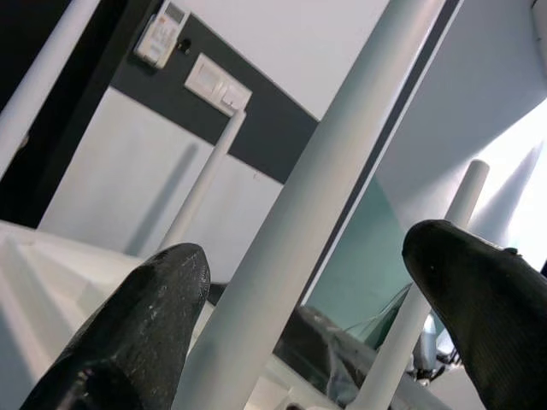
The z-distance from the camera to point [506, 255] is 7 centimetres.
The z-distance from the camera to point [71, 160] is 65 centimetres.
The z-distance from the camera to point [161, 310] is 7 centimetres.
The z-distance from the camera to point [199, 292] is 10 centimetres.
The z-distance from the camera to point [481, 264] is 7 centimetres.
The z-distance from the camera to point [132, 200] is 79 centimetres.
